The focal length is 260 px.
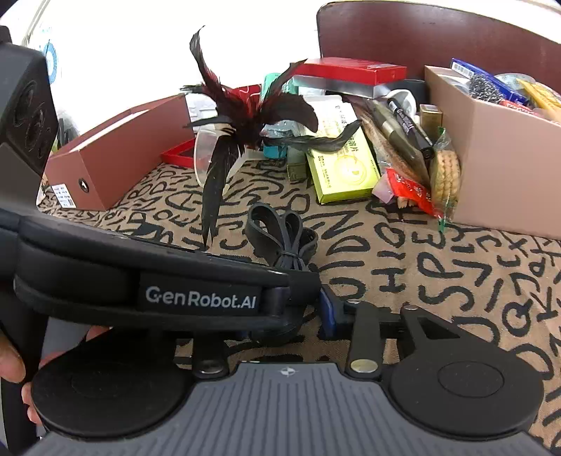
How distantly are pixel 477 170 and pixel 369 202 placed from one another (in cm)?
11.5

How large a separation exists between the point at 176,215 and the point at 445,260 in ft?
0.904

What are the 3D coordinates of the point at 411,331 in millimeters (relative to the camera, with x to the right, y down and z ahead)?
(39, 33, 72)

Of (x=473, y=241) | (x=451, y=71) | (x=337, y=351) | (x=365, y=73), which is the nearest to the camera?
(x=337, y=351)

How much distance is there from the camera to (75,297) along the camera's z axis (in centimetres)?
4.0

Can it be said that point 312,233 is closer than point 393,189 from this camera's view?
Yes

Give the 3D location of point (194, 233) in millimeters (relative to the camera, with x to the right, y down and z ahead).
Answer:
(-95, 6, 255)

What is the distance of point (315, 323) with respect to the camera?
6.23 inches

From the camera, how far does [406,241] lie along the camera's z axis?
0.206 m

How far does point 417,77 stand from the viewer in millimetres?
370

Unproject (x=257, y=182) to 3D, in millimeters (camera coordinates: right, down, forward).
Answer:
(-37, -56, 319)

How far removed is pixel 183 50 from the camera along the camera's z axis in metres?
0.483

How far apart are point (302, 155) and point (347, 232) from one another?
5.10 inches

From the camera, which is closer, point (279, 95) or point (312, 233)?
point (312, 233)

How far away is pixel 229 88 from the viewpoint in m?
0.276

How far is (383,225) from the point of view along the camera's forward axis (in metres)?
0.223

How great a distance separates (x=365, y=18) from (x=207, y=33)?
0.339 metres

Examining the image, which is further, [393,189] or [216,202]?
[216,202]

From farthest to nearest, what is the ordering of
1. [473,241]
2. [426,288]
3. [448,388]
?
1. [473,241]
2. [426,288]
3. [448,388]

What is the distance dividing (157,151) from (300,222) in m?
0.383

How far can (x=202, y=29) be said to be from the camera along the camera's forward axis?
0.439 m

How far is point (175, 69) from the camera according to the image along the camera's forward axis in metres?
0.518

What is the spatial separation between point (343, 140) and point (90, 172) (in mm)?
342
